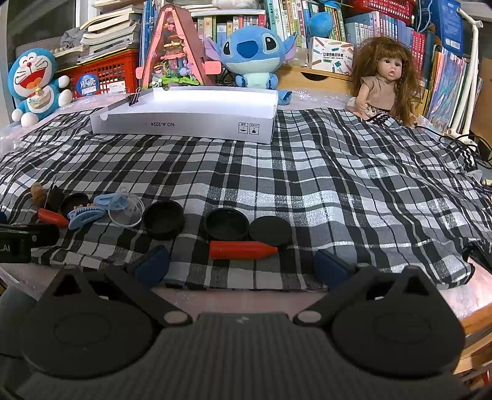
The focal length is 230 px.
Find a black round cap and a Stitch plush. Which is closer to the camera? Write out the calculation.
Black round cap: at (269, 230), depth: about 16.7 cm
Stitch plush: at (253, 52), depth: about 41.5 cm
Comparison: 16.7 < 41.5
Closer: black round cap
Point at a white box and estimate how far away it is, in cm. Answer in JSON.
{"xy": [236, 124], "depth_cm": 28.1}
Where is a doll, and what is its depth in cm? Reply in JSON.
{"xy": [386, 86], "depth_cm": 42.9}
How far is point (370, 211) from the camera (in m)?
0.19
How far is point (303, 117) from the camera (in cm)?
38.4
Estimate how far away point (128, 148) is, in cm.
27.6
